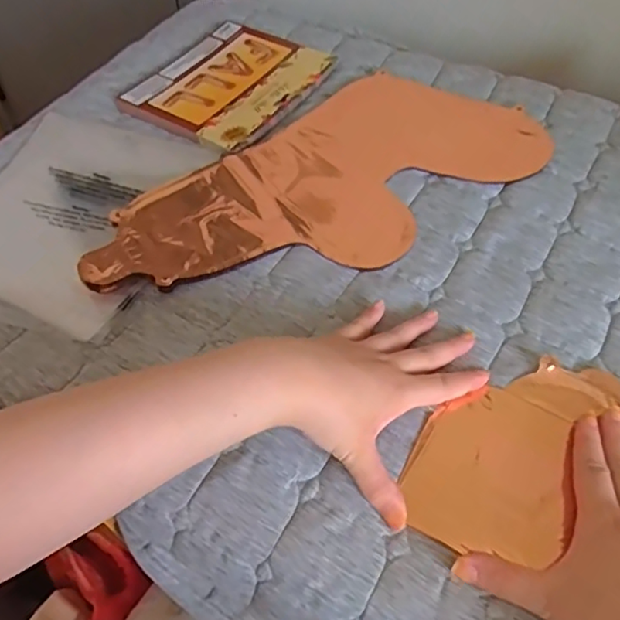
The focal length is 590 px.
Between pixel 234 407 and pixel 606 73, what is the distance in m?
0.78

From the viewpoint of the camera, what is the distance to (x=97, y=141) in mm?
610

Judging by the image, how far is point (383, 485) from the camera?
0.38m

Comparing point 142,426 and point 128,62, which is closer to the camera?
point 142,426

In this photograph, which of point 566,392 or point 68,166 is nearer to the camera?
point 566,392

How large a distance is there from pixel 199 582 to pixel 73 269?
276 millimetres

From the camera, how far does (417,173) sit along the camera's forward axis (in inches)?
22.71

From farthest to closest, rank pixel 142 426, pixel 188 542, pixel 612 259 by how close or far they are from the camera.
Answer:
pixel 612 259, pixel 188 542, pixel 142 426

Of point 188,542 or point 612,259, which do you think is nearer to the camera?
point 188,542

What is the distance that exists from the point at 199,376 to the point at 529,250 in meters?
0.33

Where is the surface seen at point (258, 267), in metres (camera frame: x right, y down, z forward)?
(-0.045, -0.037, 0.512)

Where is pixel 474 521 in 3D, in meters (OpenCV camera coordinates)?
(0.107, 0.137, 0.384)

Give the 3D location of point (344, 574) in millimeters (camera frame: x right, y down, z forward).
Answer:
(21, 163, 362)

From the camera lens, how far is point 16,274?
50.6cm

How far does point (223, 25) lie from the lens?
2.422ft

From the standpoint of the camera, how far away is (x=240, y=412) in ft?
1.11

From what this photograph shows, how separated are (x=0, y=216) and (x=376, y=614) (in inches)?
18.31

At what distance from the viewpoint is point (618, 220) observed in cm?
53.2

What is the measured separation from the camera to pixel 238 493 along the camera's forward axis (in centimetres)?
39.2

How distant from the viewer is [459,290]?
49.2 centimetres

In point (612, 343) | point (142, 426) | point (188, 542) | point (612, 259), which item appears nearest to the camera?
point (142, 426)

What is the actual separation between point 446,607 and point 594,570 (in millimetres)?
86

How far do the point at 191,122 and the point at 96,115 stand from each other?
109 mm
